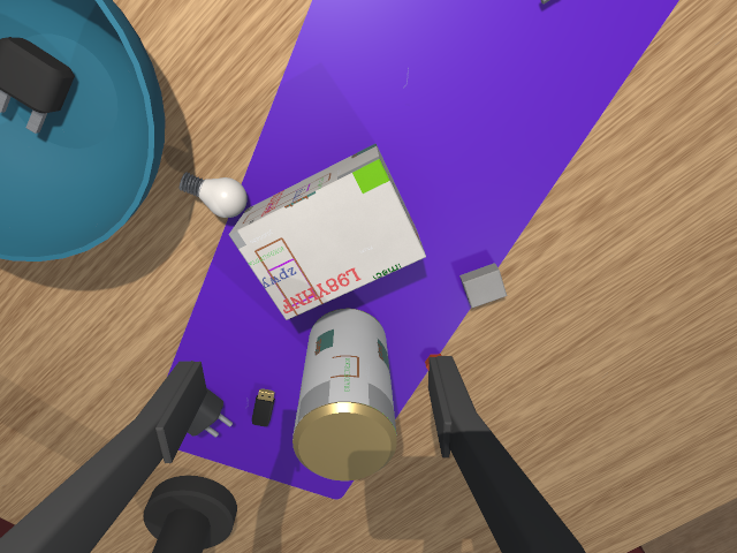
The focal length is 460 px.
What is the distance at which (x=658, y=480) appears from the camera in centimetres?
48.4

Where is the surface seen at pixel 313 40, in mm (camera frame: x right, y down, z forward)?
(-35, -152, 295)

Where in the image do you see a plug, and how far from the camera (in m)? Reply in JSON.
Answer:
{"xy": [263, 408], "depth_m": 0.415}

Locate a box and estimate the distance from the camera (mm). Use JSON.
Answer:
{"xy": [328, 234], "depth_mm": 294}

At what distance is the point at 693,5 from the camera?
29.3 cm

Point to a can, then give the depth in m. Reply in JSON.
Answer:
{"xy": [346, 399], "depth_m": 0.277}

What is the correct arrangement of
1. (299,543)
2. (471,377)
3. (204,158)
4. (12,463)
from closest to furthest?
1. (204,158)
2. (471,377)
3. (12,463)
4. (299,543)

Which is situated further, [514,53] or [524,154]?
[524,154]

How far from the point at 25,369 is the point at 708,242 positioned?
0.584 m

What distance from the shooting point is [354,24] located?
0.292 meters

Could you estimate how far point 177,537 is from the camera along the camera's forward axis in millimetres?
425

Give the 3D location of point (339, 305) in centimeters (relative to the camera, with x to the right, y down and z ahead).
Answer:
(-2.4, 2.4, 38.1)

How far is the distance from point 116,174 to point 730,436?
601mm

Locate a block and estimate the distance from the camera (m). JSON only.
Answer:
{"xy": [484, 285], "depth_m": 0.360}

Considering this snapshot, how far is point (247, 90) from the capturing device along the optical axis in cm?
30.8

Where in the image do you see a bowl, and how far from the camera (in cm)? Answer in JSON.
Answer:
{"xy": [82, 138], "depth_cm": 31.4}

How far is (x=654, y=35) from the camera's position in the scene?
299 mm

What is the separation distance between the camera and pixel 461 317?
1.275 feet

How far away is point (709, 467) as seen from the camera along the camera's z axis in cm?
47.7

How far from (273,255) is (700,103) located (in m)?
0.314

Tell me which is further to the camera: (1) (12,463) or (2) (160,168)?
(1) (12,463)

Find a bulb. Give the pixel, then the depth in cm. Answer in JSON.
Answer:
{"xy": [217, 194], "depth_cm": 31.0}

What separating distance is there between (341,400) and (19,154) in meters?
0.274
